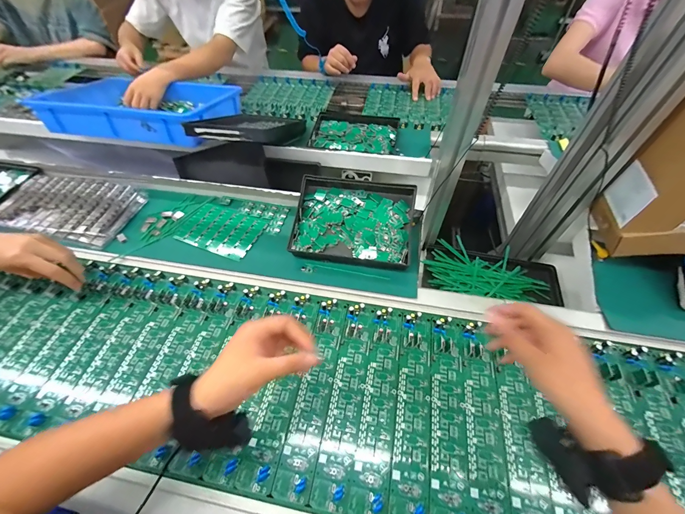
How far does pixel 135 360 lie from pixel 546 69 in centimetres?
127.6

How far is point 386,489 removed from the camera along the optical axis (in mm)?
369

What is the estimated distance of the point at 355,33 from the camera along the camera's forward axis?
1062 mm

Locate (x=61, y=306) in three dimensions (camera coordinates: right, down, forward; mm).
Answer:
(-517, 90, 541)

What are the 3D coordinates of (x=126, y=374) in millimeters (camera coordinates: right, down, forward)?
(-340, 185, 462)

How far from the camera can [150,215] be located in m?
0.67

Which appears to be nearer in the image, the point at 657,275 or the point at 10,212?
the point at 657,275

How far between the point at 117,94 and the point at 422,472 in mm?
1237

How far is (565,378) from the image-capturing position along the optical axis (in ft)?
0.90

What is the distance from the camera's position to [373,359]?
468mm

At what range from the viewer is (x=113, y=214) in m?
0.64

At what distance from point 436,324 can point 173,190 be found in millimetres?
656

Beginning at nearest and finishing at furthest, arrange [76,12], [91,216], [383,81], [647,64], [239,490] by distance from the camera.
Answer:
[239,490] → [647,64] → [91,216] → [383,81] → [76,12]

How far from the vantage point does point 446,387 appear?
44.0 centimetres

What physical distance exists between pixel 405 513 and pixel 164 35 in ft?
5.31

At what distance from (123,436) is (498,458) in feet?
1.42

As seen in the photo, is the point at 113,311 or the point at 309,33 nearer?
the point at 113,311

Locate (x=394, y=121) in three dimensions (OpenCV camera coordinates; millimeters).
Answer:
(150, -386, 839)

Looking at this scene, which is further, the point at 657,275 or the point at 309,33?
the point at 309,33

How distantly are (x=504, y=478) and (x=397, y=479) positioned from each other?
0.14 metres

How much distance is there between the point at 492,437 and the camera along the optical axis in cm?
40.1

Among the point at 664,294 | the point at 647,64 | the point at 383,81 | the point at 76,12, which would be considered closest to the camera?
the point at 647,64

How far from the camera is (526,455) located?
1.262ft
